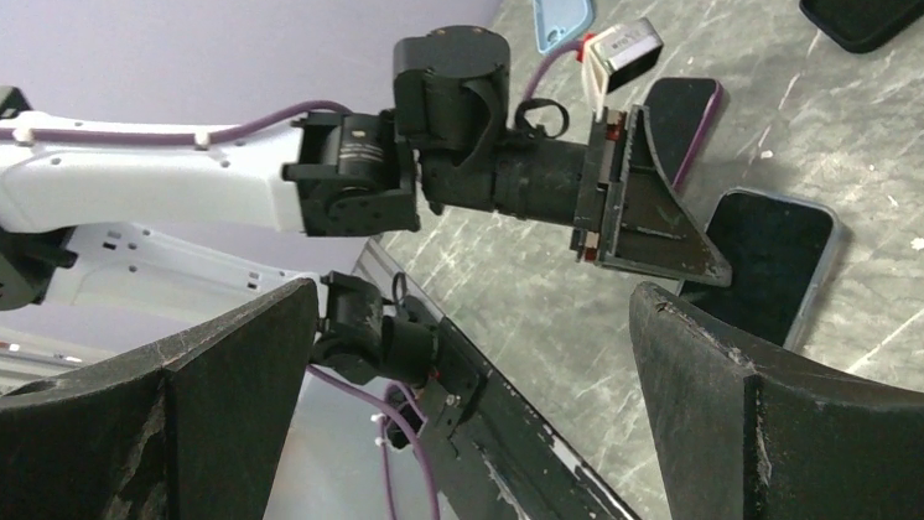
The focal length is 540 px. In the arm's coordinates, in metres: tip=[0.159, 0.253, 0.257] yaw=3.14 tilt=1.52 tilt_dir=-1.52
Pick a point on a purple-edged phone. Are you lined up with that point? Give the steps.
Purple-edged phone: pixel (683, 102)
Spot straight below the gripper: (842, 439)
Gap right in the image ≈ -0.021 m
Gap up in the image ≈ 0.264 m
Image right, in the arm's axes = (cos(yaw), sin(yaw)) = (cos(3.14), sin(3.14)) = (-1.000, 0.002)
Image up, in the arm's axes = (-sin(yaw), cos(yaw)) = (-0.002, -1.000)
Move = gap right × image right + gap up × image up = -0.021 × (-1.000, 0.002) + 0.264 × (-0.002, -1.000) = (0.020, -0.264) m
Target = tip + move = (0.159, 0.253) + (0.020, -0.264) = (0.179, -0.011) m
Length of the move = √(0.020² + (-0.264)²) = 0.265 m
Lined up (within 0.02 m)? 0.265 ≥ 0.02, so no
